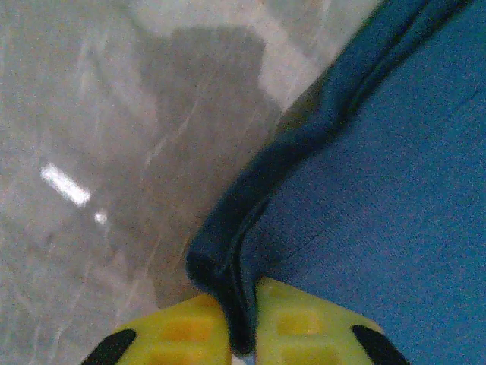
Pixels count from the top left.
Prompt: To get the tool pointing straight at the navy cloth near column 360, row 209, which way do I go and by how much, in centimeters? Leave out the unit. Count right and down as positive.
Response: +3.3, -2.9

